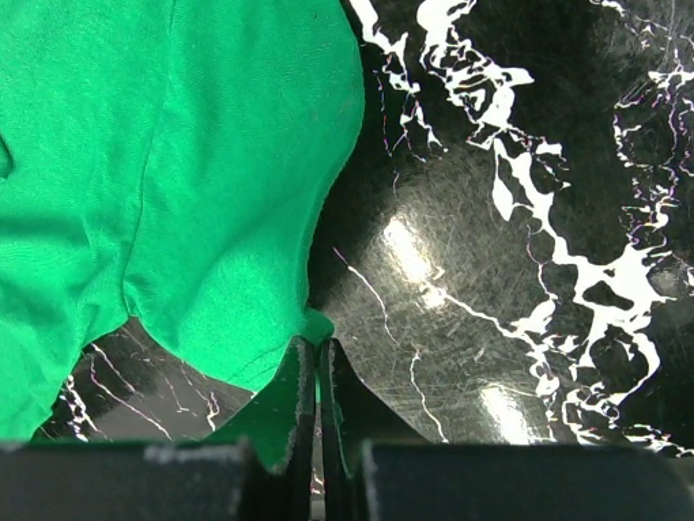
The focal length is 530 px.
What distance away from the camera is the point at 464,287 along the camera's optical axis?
0.712ft

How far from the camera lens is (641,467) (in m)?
0.034

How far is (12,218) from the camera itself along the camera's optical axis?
10.23 inches

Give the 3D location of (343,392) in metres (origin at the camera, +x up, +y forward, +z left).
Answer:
(-0.025, 0.101, 0.001)

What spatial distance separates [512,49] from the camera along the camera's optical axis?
0.169 meters

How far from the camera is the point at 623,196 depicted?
18.2 centimetres

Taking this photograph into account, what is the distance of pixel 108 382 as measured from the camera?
323mm

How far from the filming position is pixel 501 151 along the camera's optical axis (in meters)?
0.186

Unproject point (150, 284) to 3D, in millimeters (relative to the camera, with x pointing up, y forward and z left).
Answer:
(-12, 250, 94)

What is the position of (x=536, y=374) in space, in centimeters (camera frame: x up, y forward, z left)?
(-4.9, 22.9, -8.1)

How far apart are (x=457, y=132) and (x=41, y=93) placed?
0.175 meters

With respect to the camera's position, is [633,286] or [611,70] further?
[633,286]

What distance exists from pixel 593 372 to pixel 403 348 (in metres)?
0.079

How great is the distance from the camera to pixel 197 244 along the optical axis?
23.8cm

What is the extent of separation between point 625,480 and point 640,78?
0.536ft

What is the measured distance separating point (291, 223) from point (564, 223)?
0.097 m

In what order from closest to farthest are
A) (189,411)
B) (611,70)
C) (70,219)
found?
(611,70) → (70,219) → (189,411)

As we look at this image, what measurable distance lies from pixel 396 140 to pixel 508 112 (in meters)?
0.039

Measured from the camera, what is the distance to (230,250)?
0.209m

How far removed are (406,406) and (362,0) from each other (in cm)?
17.9

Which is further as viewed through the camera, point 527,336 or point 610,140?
point 527,336

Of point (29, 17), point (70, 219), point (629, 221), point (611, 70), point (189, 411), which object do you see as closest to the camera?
point (611, 70)

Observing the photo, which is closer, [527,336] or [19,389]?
[527,336]
